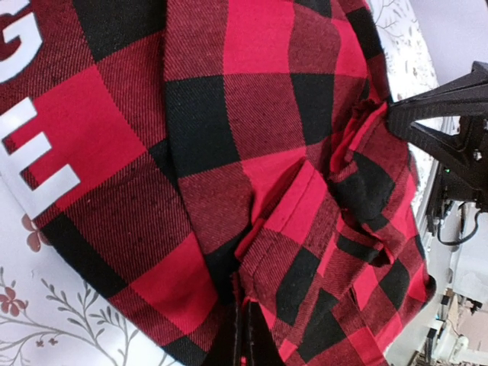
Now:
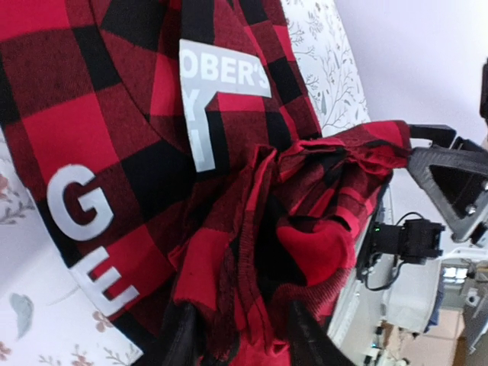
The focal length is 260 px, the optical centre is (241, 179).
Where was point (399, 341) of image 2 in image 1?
[457, 316]
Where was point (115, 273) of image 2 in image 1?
[43, 142]
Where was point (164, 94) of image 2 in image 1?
out of view
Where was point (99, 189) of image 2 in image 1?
[30, 16]
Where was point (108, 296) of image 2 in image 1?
[30, 180]
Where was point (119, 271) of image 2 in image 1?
[48, 138]
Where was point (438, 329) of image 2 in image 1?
out of view
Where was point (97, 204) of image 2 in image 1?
[24, 34]
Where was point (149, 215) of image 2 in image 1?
[99, 50]
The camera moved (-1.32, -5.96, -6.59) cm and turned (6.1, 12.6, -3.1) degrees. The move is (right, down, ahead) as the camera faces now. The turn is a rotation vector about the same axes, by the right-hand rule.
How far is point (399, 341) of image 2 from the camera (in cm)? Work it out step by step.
In image 1: (457, 316)
Lens distortion: too large to triangulate
Depth by eye ≈ 209.1 cm
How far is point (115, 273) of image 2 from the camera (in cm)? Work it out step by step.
In image 1: (43, 142)
Lens distortion: too large to triangulate
Depth by eye ≈ 12.0 cm
